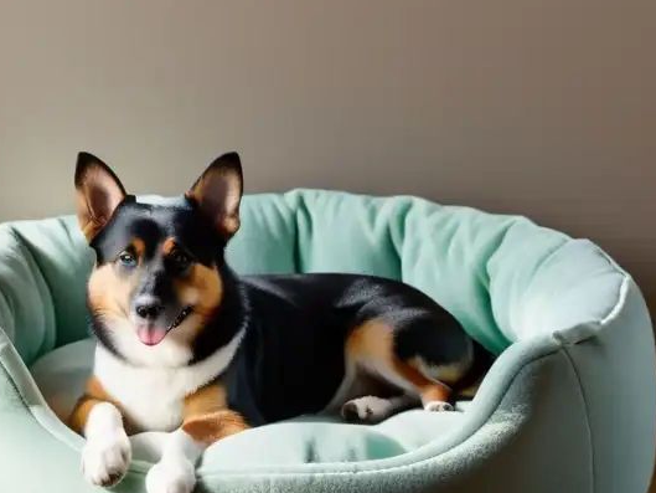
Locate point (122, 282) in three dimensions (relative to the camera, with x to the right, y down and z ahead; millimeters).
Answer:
(-366, 64, 2602)

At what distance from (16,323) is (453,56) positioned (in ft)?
4.22

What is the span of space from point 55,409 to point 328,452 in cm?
75

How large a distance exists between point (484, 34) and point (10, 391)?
173 cm

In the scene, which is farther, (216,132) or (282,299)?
(216,132)

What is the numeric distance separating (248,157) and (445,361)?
939mm

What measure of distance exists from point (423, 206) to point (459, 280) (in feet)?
0.73

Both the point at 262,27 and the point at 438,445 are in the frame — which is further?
the point at 262,27

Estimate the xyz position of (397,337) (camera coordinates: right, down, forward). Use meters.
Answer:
(0.14, 0.18, 3.00)

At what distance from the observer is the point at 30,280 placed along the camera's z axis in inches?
129

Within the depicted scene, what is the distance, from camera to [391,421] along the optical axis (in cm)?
281

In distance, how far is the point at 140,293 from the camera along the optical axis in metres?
2.54

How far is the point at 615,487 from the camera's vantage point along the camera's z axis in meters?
2.61

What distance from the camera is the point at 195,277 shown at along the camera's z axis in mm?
2623

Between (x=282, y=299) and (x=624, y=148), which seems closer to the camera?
(x=282, y=299)

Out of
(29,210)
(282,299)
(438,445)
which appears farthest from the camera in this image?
(29,210)

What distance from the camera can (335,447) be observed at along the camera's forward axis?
2.48 meters

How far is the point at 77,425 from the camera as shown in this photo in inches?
104

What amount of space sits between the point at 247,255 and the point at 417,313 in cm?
64

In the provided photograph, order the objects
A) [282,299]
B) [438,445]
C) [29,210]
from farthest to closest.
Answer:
[29,210], [282,299], [438,445]

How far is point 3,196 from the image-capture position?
364cm

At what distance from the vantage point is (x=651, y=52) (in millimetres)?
3720

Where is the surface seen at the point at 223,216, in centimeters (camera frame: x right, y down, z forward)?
(-19, -5, 270)
